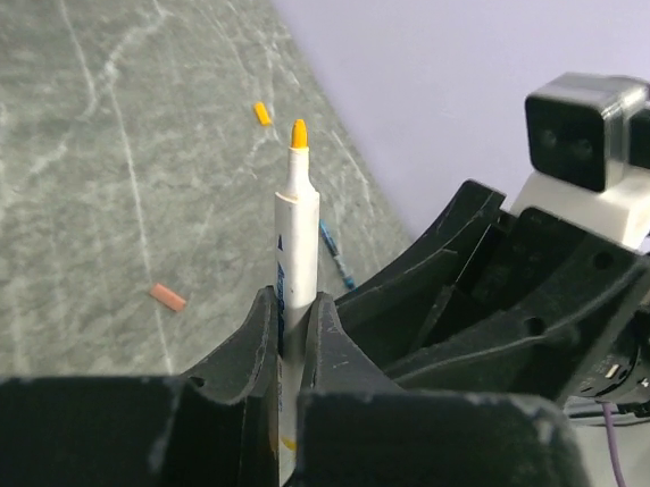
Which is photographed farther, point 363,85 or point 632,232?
point 363,85

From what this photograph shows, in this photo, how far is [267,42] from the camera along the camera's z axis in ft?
2.22

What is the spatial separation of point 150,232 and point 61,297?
0.328ft

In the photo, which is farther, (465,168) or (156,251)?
(465,168)

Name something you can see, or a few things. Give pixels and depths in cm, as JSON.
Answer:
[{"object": "pink cap", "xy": [169, 299], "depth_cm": 38.9}, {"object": "orange cap", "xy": [260, 112], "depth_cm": 58.9}, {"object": "blue pen", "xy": [336, 253], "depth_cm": 58.7}, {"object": "orange-tipped pen", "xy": [297, 229], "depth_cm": 12.1}]

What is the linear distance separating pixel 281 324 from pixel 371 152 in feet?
2.33

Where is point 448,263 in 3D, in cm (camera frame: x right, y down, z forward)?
(5.4, 0.9, 19.7)

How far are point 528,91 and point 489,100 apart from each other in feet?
0.18

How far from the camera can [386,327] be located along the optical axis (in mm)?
194

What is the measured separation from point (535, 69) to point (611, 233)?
0.54 m

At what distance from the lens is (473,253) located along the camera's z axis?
0.20 meters

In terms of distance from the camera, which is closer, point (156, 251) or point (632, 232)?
point (632, 232)

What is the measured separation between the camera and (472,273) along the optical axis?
205 mm

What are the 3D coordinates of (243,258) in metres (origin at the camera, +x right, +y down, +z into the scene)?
(-0.087, 0.016, 0.475)

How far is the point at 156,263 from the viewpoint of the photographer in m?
0.40

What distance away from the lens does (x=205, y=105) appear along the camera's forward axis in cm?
52.5

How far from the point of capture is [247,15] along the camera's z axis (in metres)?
0.67

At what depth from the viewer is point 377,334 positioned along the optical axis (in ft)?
0.63
